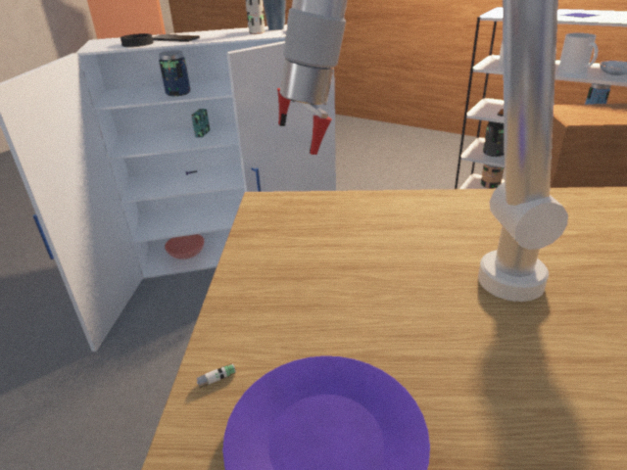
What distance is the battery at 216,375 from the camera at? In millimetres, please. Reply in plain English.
618 mm or so.
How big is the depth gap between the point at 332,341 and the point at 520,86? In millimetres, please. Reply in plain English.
Roughly 101 mm farther from the camera.
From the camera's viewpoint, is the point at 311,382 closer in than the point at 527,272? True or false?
True.
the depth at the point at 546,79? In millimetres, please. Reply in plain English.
Its depth is about 569 mm.
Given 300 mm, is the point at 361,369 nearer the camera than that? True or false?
False.
